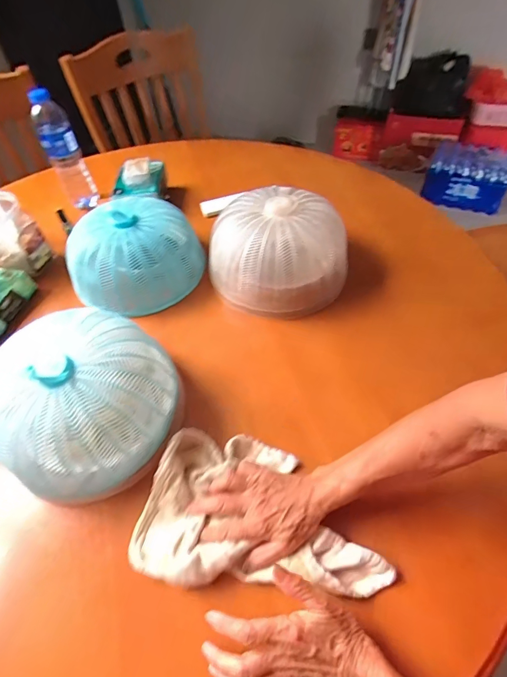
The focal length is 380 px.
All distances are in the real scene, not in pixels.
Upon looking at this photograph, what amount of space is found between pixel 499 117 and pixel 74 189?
82.52 inches

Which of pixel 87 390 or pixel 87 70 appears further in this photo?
pixel 87 70

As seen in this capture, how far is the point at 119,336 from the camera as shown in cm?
47.8

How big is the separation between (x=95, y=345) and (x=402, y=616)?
44.6cm

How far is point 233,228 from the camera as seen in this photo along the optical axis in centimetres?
63.3

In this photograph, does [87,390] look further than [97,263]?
No

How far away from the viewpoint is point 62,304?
68.2cm

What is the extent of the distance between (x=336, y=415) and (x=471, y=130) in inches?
78.59

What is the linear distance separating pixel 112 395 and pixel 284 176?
673 mm

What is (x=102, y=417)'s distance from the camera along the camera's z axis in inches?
16.76

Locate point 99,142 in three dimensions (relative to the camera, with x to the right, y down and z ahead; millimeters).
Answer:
(-491, -621, 1221)

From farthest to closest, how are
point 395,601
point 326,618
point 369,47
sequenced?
point 369,47 → point 395,601 → point 326,618

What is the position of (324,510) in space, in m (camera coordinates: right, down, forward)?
(0.077, 0.184, 0.412)

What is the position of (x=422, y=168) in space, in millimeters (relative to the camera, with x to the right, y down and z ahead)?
(884, -890, 2009)

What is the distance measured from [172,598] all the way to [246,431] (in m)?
0.212

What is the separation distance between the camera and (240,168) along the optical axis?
93.4 centimetres

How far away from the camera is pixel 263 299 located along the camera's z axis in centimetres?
61.7

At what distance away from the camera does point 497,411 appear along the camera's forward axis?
331mm

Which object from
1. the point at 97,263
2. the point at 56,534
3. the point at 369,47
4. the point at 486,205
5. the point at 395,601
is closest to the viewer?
the point at 395,601

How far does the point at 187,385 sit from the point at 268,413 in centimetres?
13.2

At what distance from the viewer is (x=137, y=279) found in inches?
24.50

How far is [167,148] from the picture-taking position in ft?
3.350

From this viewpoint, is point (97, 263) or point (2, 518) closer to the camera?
point (2, 518)
